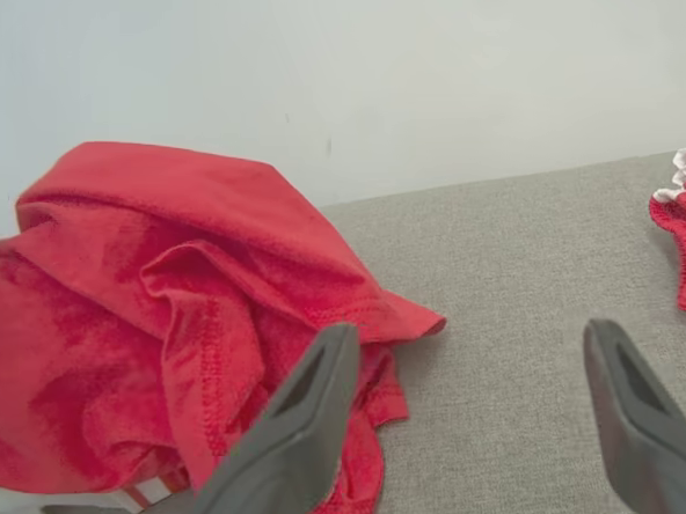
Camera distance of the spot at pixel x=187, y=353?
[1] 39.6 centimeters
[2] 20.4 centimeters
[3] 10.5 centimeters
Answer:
2
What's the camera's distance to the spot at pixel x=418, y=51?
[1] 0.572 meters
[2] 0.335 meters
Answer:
1
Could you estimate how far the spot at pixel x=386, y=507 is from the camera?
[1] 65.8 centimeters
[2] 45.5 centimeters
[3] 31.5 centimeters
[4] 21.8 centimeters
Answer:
4
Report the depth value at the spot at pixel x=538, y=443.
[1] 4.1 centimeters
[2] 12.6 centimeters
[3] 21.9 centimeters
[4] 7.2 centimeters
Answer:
3
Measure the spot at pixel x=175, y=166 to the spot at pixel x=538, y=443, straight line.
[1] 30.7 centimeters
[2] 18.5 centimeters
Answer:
2
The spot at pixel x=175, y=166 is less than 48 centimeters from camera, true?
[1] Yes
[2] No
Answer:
1
